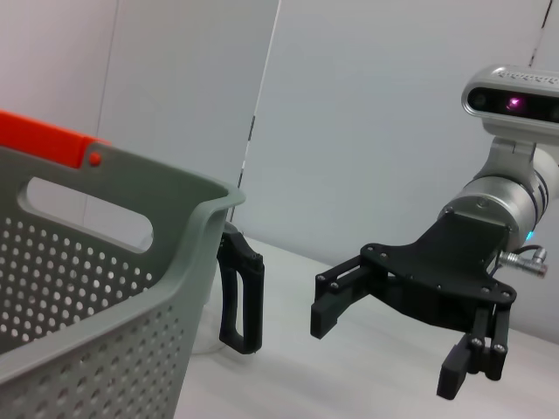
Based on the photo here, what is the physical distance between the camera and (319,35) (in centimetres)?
81.5

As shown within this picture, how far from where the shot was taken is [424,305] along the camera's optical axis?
31.3cm

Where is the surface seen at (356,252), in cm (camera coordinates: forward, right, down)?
(85.0, 13.3, 6.4)

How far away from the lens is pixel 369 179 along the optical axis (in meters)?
0.825

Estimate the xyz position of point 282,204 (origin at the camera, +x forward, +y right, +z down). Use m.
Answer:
(0.876, 0.015, -0.013)

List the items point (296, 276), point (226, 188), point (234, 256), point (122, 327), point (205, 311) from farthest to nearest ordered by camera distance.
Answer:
1. point (296, 276)
2. point (205, 311)
3. point (234, 256)
4. point (226, 188)
5. point (122, 327)

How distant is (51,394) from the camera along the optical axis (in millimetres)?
186

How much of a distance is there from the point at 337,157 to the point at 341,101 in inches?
3.38

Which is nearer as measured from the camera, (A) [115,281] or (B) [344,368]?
(A) [115,281]

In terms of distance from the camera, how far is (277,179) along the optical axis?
0.872 metres

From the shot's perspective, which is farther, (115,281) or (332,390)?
(332,390)

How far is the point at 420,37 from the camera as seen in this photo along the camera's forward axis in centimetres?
77.2

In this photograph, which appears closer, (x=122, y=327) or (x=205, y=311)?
(x=122, y=327)

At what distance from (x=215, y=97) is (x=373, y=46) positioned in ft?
0.807

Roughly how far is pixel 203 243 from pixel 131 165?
11.3 cm

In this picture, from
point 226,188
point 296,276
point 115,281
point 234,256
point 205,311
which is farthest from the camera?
point 296,276

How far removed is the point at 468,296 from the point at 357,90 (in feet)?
1.839

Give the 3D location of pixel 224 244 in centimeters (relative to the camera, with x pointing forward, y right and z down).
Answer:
(46.9, -4.3, 2.8)

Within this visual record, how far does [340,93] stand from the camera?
2.687 feet

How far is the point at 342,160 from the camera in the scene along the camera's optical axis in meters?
0.834

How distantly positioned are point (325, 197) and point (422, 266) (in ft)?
1.720

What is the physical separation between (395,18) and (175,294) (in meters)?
0.667

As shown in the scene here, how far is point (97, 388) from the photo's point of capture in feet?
0.698
